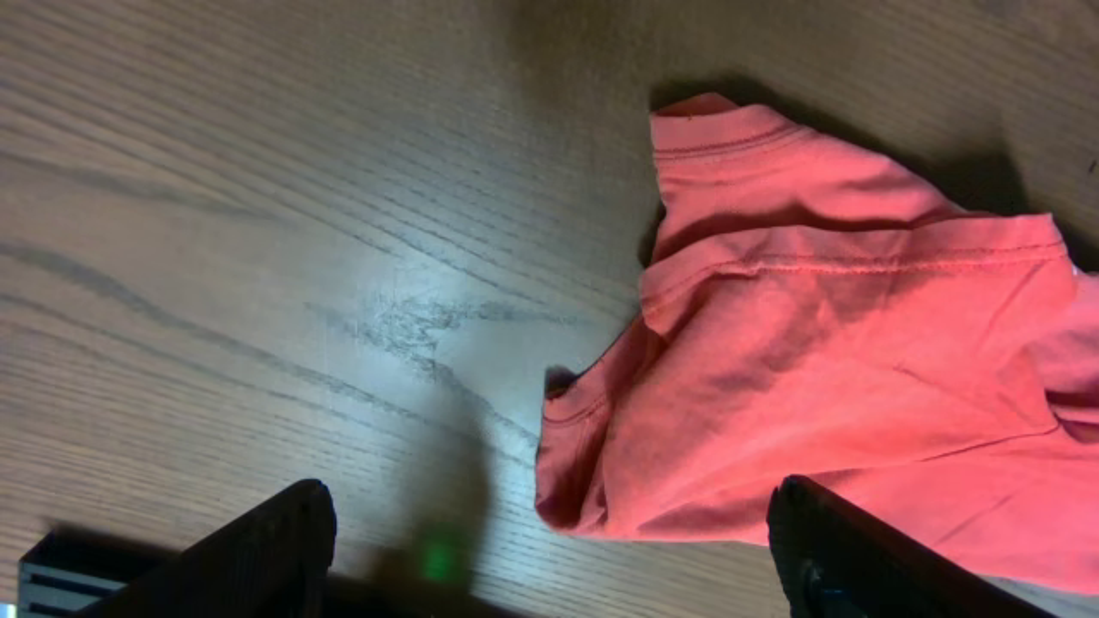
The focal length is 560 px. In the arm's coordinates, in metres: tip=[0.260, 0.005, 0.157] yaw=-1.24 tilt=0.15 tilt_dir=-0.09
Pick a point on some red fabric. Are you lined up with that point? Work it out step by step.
Red fabric: pixel (856, 351)
Spot straight below the gripper: (529, 265)
Gap right in the picture ~ 0.146 m
Gap up in the picture ~ -0.032 m
Picture right, in the arm's axes = (cos(yaw), sin(yaw)) = (cos(-1.24), sin(-1.24)) = (0.325, -0.946)
Picture up, in the arm's axes = (-sin(yaw), cos(yaw)) = (0.946, 0.325)
Move = gap right * picture right + gap up * picture up = 0.146 * (0.325, -0.946) + (-0.032) * (0.946, 0.325) = (0.017, -0.149) m
Target = tip + move = (0.260, 0.005) + (0.017, -0.149) = (0.277, -0.144) m
Distance to move = sqrt(0.017**2 + (-0.149)**2) = 0.150 m
Lined up (within 0.02 m)? 0.150 >= 0.02, so no
